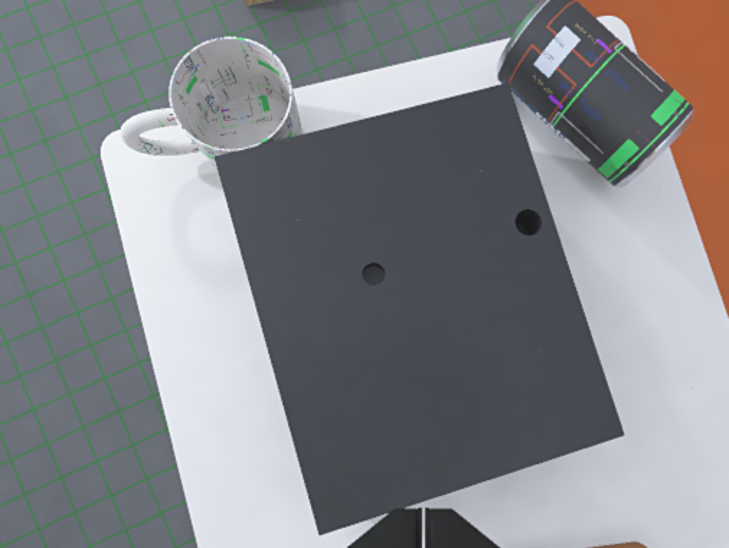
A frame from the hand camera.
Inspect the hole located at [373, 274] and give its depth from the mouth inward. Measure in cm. 1
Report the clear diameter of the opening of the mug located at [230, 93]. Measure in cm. 7
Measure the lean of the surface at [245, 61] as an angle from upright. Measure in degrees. 1
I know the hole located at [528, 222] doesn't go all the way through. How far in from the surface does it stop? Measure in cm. 3
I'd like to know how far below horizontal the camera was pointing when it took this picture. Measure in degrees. 78
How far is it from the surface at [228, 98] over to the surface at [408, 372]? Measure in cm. 24
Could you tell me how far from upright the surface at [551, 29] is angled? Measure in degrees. 72
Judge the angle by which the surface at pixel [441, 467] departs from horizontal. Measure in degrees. 0
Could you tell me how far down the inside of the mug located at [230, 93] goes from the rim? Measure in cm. 6
